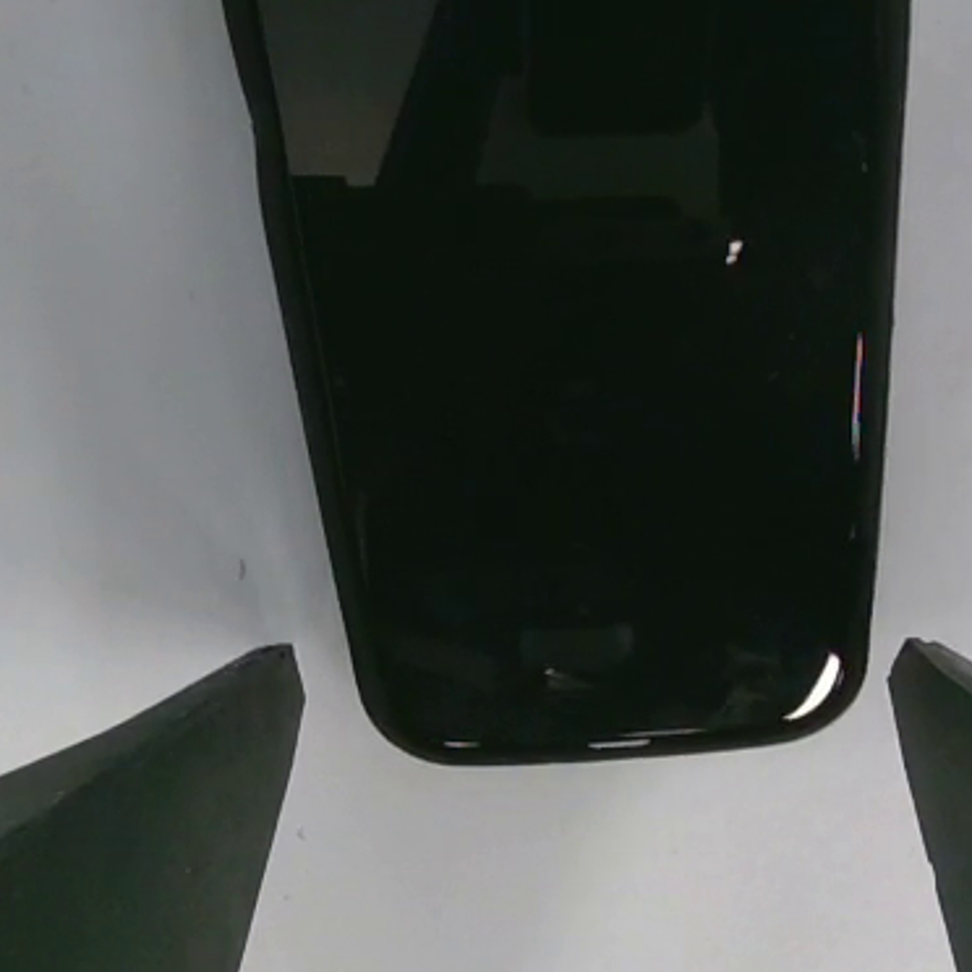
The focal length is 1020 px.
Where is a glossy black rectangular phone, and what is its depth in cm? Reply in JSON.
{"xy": [581, 184], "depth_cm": 12.2}
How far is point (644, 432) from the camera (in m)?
0.137
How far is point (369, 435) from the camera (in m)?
0.133
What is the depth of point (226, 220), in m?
0.132
